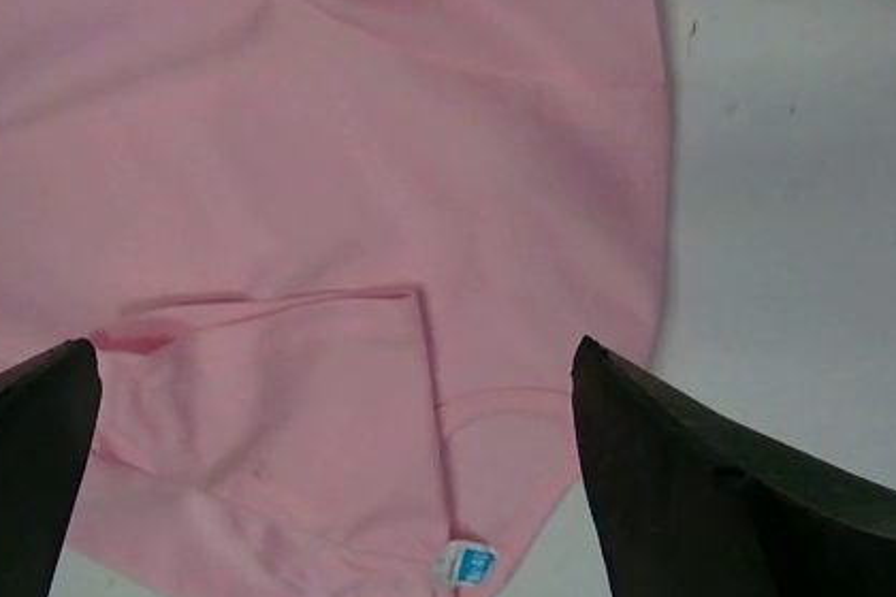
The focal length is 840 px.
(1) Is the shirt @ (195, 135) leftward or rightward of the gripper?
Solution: Left
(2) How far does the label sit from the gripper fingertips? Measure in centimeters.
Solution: Roughly 26.9 centimeters
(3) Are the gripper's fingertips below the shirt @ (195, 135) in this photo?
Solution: Yes
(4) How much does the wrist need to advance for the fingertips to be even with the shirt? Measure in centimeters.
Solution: Roughly 18.0 centimeters
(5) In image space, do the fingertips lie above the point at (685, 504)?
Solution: Yes
